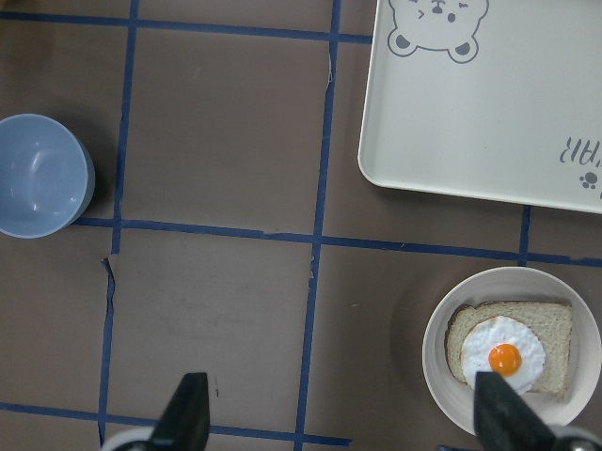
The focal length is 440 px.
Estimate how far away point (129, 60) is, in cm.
51.8
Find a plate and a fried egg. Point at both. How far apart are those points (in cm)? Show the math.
Plate: at (509, 284), depth ≈ 49.9 cm
Fried egg: at (500, 345), depth ≈ 48.3 cm
Offset in the image plane ≈ 6.8 cm
Depth offset = 49.9 - 48.3 = 1.6 cm
Distance = √(offset in the image plane² + depth offset²) = √(6.8² + 1.6²) = 7.0 cm
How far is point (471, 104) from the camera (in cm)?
50.5
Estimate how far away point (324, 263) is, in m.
0.515
